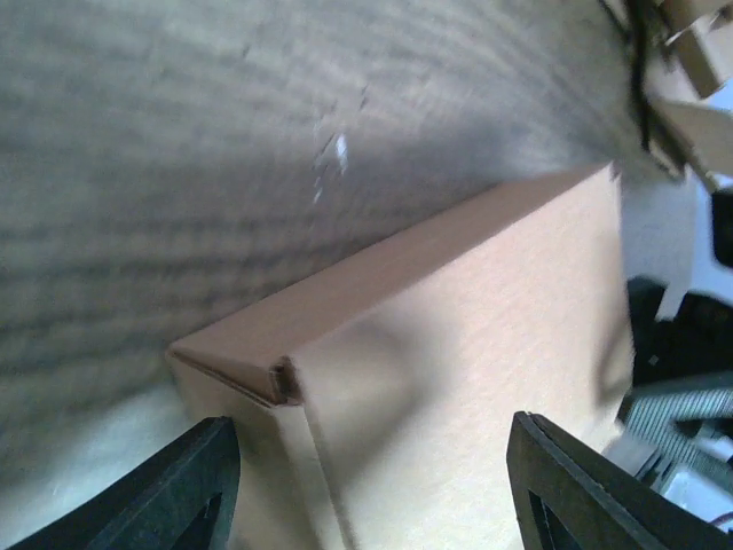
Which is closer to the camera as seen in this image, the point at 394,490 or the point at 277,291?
the point at 394,490

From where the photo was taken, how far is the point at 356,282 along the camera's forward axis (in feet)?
0.381

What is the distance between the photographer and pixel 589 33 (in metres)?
0.292

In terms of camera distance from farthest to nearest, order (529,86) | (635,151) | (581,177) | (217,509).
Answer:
1. (635,151)
2. (529,86)
3. (581,177)
4. (217,509)

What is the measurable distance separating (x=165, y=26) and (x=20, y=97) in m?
0.037

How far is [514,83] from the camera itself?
0.227 meters

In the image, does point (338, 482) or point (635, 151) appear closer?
point (338, 482)

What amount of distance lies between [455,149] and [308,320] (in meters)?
0.127

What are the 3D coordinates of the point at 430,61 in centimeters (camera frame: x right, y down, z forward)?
(2.4, -8.7, 17.9)

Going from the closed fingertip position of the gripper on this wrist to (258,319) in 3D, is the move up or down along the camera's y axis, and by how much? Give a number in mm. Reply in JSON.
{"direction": "up", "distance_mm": 25}

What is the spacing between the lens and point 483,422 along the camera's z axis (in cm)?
12.2

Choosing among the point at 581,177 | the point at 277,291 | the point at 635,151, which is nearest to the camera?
the point at 277,291

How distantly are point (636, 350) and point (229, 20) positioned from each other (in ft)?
0.871

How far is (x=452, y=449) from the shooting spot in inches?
4.43

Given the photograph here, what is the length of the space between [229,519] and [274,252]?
0.071 meters

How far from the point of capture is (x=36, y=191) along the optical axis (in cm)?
9.1

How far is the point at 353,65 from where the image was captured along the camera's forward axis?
15.0 cm

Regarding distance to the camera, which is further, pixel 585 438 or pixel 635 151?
pixel 635 151

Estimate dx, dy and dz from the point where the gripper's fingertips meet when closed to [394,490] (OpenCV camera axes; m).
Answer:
(0.005, 0.012, 0.003)

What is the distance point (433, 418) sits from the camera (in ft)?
0.346

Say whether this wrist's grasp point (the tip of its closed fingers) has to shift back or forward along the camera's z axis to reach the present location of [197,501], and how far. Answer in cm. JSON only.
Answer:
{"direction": "back", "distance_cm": 2.0}

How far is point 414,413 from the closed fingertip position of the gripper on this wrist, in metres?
0.011

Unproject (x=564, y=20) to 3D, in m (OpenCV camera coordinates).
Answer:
(0.115, -0.154, 0.264)

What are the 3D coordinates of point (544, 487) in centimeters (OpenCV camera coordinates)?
(3.0, 3.6, 7.7)

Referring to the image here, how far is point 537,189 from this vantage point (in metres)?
0.171

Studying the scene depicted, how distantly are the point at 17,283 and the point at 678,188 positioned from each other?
59.2 cm

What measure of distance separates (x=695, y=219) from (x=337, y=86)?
0.621 m
